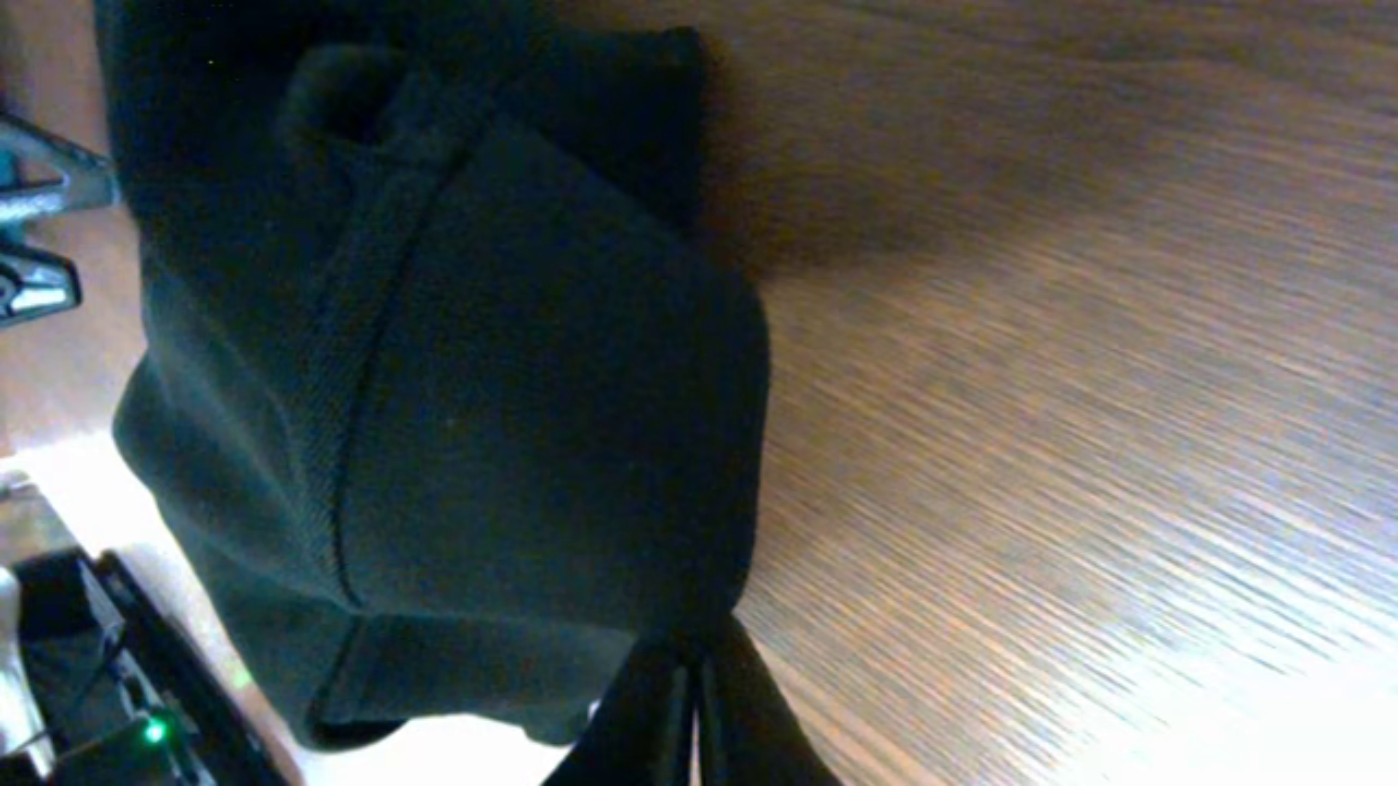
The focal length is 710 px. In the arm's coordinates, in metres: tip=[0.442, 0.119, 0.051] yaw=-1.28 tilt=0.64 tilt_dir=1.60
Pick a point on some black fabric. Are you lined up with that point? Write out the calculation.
Black fabric: pixel (440, 418)
Going straight down, the gripper lands at: (867, 499)
Gap right in the picture ≈ -0.034 m
Gap up in the picture ≈ 0.029 m
Picture right, in the arm's axes = (cos(yaw), sin(yaw)) = (cos(-1.28), sin(-1.28)) = (0.287, -0.958)
Picture up, in the arm's axes = (-sin(yaw), cos(yaw)) = (0.958, 0.287)
Move = gap right × picture right + gap up × picture up = -0.034 × (0.287, -0.958) + 0.029 × (0.958, 0.287) = (0.018, 0.041) m
Target = tip + move = (0.442, 0.119) + (0.018, 0.041) = (0.460, 0.160) m
Distance to move = √(0.018² + 0.041²) = 0.045 m
Lined up (within 0.02 m)? 0.045 ≥ 0.02, so no
